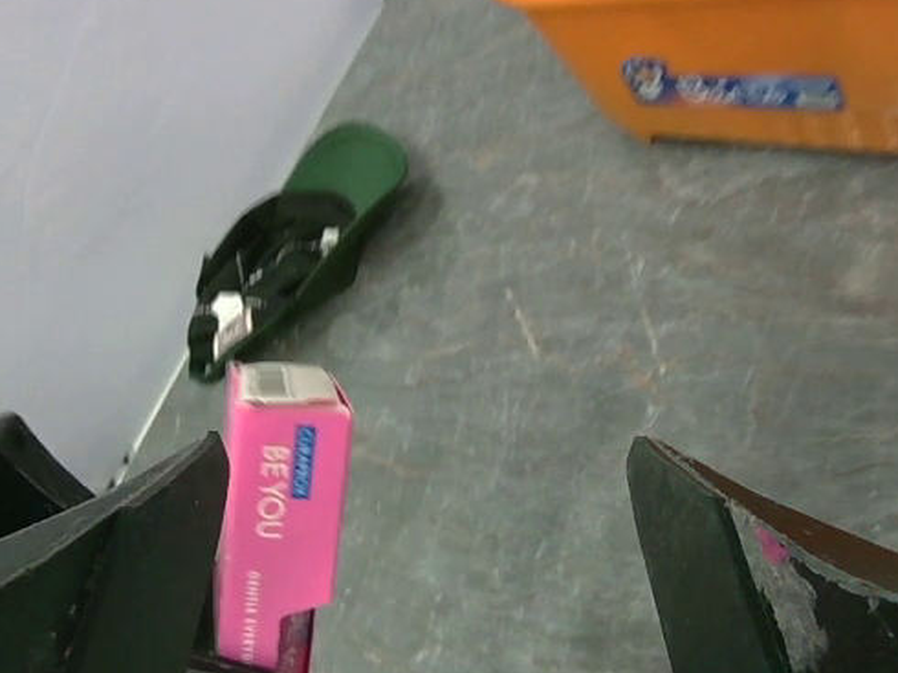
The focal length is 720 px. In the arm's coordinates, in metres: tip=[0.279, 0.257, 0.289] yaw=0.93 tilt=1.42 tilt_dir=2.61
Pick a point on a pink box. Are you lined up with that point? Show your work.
Pink box: at (286, 431)
Spot straight below the gripper: (752, 631)
Error right in the picture ≈ -0.054 m
Error up in the picture ≈ 0.024 m
Picture right, in the arm's axes = (cos(yaw), sin(yaw)) = (cos(0.93), sin(0.93)) = (0.598, 0.802)
Picture up, in the arm's axes = (-sin(yaw), cos(yaw)) = (-0.802, 0.598)
Move = error right × picture right + error up × picture up = -0.054 × (0.598, 0.802) + 0.024 × (-0.802, 0.598) = (-0.052, -0.029) m
New position = tip + move = (0.279, 0.257) + (-0.052, -0.029) = (0.227, 0.228) m
Distance to move = √((-0.052)² + (-0.029)²) = 0.060 m
Lined up (within 0.02 m)? 0.060 ≥ 0.02, so no
